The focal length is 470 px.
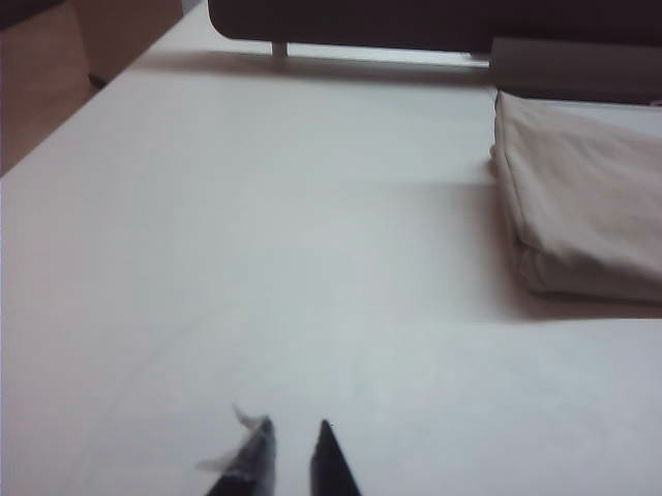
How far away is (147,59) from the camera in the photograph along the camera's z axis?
27.18 inches

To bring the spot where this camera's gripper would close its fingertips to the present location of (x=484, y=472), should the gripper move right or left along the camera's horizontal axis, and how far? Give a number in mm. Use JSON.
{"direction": "right", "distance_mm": 77}

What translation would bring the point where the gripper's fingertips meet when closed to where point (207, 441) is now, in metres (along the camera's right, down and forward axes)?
(-0.055, 0.056, 0.134)

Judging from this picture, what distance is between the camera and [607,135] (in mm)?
415

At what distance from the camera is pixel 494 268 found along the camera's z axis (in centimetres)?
34.3

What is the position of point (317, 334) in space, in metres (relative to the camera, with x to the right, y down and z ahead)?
(-0.014, 0.052, 0.286)

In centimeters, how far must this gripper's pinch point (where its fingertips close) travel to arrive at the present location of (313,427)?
15.2

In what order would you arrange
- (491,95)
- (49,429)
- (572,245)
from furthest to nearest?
(491,95)
(572,245)
(49,429)

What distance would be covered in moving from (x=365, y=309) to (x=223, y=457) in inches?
4.85

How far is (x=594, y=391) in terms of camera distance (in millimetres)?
261

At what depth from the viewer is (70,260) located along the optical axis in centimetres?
33.0

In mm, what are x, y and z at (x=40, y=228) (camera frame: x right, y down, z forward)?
(-226, -15, 357)

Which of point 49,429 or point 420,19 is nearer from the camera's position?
point 49,429

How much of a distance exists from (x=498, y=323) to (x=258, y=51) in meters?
0.62

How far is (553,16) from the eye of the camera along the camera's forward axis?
0.64m

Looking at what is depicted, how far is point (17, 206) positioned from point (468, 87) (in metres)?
0.55

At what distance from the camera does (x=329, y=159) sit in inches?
18.44

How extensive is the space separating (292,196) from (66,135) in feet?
0.85

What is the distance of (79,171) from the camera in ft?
1.41

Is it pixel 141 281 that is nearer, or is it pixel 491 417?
pixel 491 417

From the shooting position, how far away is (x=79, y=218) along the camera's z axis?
1.217ft

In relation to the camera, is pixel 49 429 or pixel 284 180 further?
pixel 284 180

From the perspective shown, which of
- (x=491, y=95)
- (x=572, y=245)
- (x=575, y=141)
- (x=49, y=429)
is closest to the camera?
(x=49, y=429)

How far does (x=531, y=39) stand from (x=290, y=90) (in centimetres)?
34.1

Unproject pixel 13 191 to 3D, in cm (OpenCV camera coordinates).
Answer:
(-27.4, -4.8, 39.6)

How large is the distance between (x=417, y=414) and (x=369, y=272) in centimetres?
11.4

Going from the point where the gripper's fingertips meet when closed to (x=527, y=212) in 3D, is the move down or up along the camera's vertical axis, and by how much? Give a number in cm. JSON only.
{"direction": "up", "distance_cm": 6.3}
